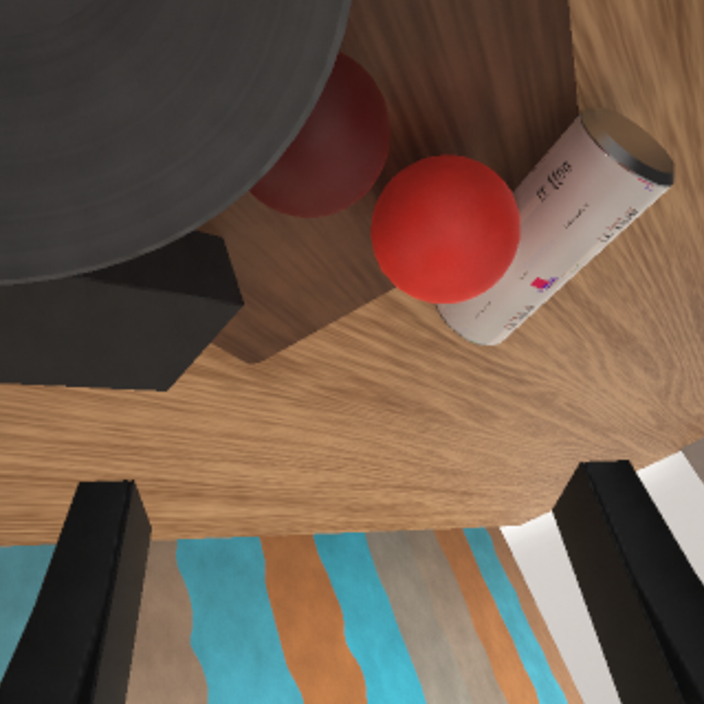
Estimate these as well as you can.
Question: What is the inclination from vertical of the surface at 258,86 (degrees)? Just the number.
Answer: 28

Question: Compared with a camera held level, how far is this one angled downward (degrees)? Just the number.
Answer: 26

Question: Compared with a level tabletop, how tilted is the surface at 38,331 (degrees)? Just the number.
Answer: 0

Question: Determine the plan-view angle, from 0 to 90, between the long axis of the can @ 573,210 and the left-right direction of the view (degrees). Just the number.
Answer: 61

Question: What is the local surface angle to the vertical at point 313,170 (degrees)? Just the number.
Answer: 67

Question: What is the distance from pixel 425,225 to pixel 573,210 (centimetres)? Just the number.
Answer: 8.4

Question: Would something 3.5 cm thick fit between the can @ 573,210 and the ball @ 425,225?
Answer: No.

